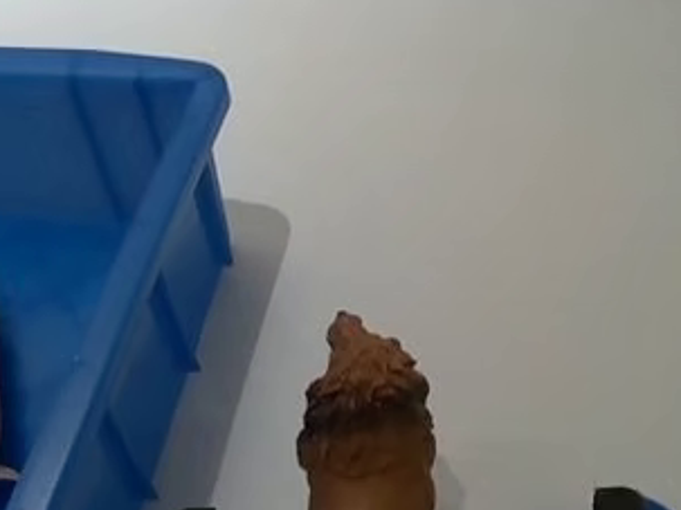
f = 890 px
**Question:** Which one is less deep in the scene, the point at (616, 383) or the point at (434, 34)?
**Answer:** the point at (616, 383)

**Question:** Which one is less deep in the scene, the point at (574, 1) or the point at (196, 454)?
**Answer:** the point at (196, 454)

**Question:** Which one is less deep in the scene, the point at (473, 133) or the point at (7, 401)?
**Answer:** the point at (7, 401)

